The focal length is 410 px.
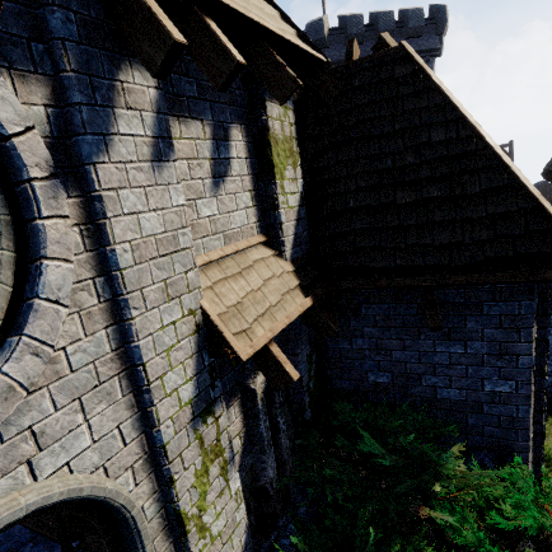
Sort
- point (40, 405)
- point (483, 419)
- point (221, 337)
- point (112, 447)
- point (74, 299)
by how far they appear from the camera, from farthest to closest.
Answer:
point (483, 419), point (221, 337), point (112, 447), point (74, 299), point (40, 405)

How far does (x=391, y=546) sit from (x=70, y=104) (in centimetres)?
526

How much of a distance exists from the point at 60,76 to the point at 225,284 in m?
2.31

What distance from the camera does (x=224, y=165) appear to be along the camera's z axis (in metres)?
4.67

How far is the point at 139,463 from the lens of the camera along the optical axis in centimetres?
303

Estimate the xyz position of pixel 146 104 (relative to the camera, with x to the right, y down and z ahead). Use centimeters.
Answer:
(-104, -133, 327)

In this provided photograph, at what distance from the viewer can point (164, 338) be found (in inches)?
128

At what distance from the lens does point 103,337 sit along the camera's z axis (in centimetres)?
282

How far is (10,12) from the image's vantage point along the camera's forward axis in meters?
2.41

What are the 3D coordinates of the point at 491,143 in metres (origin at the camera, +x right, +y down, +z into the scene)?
(2.65, -1.62, 5.73)

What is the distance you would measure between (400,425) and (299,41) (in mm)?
5285

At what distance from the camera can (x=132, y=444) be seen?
2.98 metres

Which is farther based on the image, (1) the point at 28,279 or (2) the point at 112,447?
(2) the point at 112,447

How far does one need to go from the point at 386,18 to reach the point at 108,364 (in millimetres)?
37274

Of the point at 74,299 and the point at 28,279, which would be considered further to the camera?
the point at 74,299

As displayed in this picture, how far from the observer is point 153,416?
3091mm

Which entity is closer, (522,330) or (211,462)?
(211,462)

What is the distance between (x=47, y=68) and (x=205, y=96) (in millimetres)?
2004

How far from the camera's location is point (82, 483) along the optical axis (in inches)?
95.1

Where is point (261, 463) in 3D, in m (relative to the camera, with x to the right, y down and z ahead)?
(-0.20, 2.37, 4.91)

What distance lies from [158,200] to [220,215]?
4.18 feet

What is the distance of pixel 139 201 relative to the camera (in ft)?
10.2

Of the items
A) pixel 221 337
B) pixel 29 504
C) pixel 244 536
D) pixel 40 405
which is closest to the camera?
pixel 29 504
